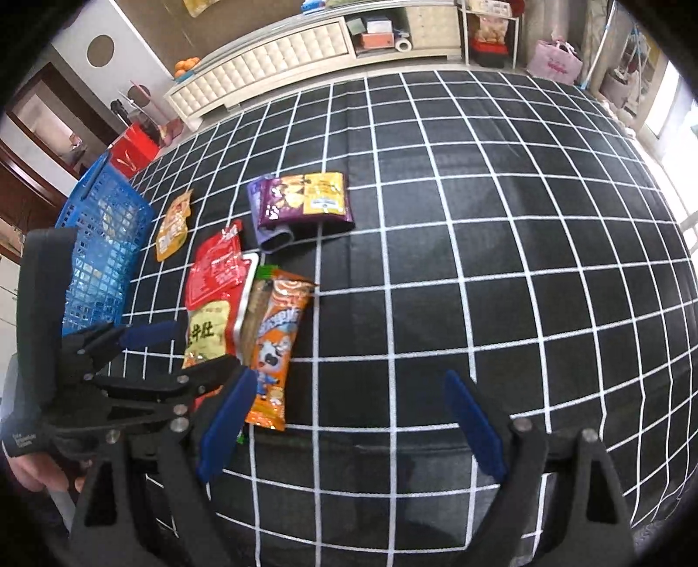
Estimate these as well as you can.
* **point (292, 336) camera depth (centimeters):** 16.9
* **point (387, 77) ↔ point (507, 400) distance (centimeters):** 40.7
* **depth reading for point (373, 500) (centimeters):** 13.5
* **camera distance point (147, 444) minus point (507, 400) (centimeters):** -7.6
